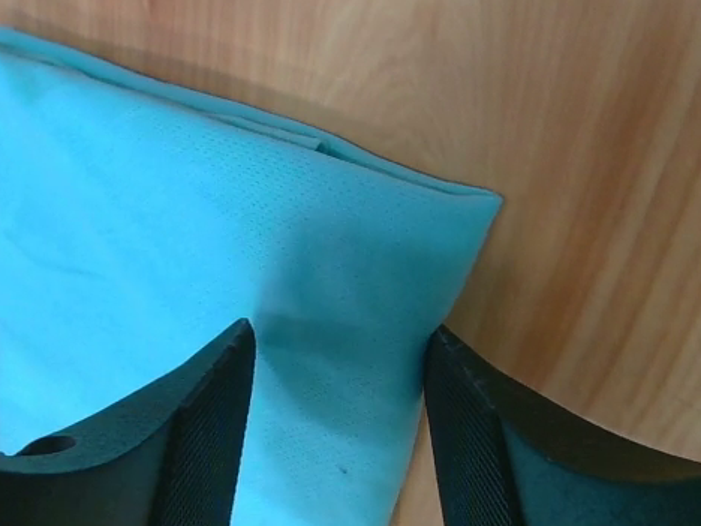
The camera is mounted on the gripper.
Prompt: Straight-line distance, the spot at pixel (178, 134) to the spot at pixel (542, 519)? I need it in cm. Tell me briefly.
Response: They're about 12.6 cm apart.

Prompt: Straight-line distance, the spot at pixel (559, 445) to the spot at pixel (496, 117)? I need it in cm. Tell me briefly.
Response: They're about 7.4 cm apart.

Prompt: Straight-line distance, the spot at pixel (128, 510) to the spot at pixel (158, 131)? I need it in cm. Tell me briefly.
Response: They're about 11.3 cm apart.

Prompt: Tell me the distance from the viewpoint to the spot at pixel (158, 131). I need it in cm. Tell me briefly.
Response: Roughly 15.4 cm.

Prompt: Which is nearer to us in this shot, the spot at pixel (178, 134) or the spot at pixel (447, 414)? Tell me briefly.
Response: The spot at pixel (447, 414) is closer.

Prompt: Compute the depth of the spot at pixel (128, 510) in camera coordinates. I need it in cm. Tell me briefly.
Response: Estimated at 6.4 cm.

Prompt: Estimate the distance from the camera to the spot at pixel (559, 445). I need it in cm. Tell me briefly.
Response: I'd say 7.7 cm.

